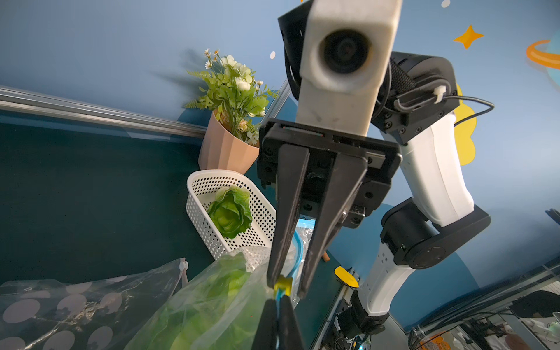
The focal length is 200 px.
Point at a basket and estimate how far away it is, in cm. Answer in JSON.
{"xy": [205, 181], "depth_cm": 53.4}
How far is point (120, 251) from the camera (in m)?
0.351
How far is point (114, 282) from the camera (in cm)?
30.2
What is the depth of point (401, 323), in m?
0.770
